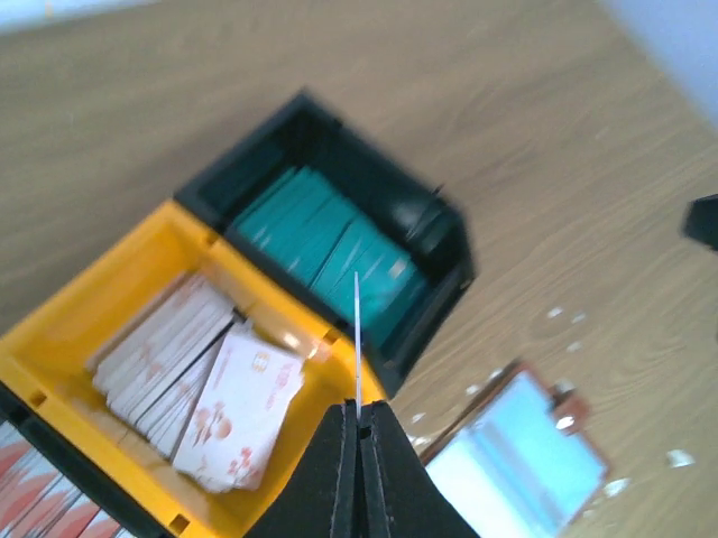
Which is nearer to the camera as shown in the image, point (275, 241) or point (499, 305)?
point (275, 241)

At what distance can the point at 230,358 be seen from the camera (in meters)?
0.282

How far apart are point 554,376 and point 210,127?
34.7 centimetres

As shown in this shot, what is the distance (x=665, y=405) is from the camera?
1.198 ft

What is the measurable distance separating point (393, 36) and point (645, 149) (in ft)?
0.970

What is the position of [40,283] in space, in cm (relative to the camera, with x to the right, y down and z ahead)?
(-21.4, 0.6, 29.4)

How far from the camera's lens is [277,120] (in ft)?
0.946

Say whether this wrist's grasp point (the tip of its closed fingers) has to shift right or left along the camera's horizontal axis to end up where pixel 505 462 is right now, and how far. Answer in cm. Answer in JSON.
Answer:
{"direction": "right", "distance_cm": 10.4}

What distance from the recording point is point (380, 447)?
0.071m

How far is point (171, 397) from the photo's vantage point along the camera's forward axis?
270 mm

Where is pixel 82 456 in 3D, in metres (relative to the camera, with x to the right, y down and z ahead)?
(-0.127, 0.085, 0.201)

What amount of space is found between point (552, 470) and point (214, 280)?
0.272m

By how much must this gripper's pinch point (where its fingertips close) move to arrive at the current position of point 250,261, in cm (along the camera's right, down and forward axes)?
(-6.1, -4.1, 15.5)

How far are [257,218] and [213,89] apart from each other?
13.8 cm

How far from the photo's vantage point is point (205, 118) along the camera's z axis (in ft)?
1.200

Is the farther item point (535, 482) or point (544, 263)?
point (544, 263)

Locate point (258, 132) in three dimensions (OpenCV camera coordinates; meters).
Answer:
(-0.064, -0.091, 0.283)

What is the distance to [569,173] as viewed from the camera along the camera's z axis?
17.01 inches

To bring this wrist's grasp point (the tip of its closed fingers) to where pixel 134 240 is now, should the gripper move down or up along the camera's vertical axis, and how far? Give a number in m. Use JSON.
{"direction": "up", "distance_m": 0.053}

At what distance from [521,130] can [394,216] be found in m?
0.200

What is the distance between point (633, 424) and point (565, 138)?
0.912 feet

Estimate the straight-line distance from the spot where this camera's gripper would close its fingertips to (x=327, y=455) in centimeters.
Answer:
2.7

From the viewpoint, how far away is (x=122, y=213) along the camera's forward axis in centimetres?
32.3

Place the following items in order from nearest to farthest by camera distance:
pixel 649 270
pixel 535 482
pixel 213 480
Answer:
pixel 213 480, pixel 535 482, pixel 649 270

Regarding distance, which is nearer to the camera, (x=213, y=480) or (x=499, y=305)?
(x=213, y=480)

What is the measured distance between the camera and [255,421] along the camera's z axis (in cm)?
27.7

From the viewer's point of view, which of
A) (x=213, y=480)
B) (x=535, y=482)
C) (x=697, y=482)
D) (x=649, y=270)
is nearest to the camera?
(x=213, y=480)
